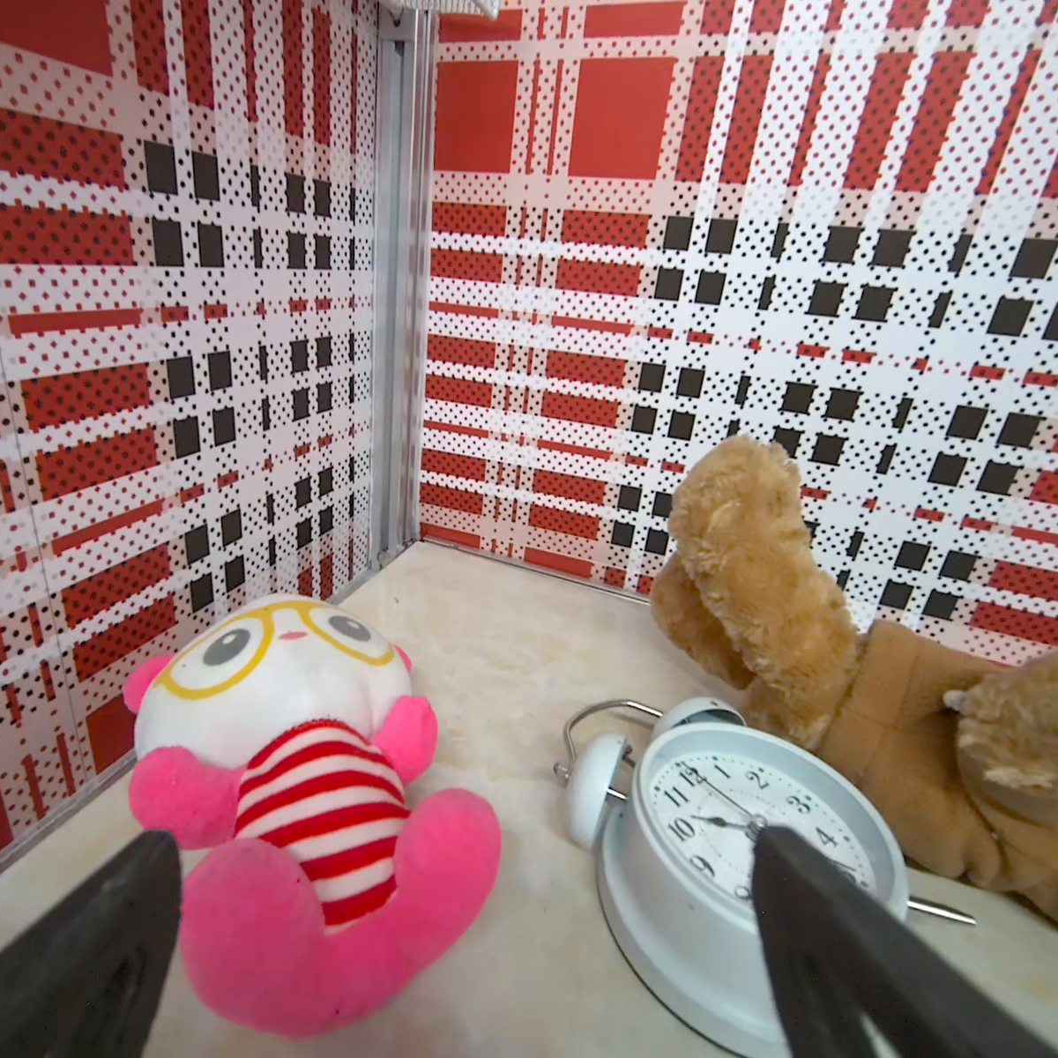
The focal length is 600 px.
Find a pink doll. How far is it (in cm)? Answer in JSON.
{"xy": [321, 798], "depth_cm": 21.6}
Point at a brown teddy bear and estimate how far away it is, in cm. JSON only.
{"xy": [979, 760], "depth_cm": 22.0}
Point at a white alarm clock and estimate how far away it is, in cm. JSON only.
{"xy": [688, 823], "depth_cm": 24.7}
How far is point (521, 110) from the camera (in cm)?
47.0
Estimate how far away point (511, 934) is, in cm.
24.7
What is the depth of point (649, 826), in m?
0.235
